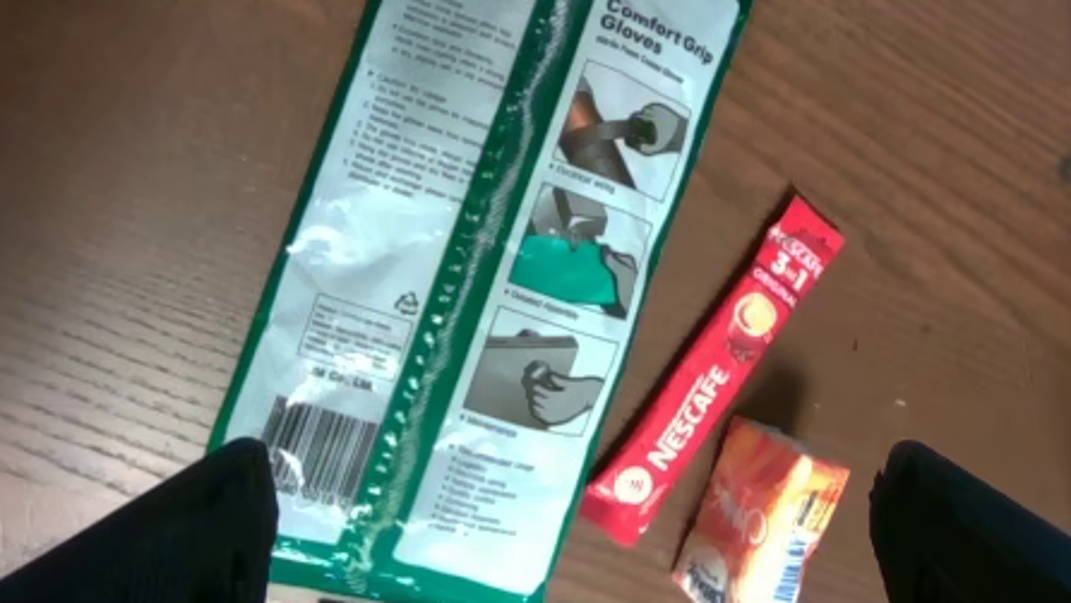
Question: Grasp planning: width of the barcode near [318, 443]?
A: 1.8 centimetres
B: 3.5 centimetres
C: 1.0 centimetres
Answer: B

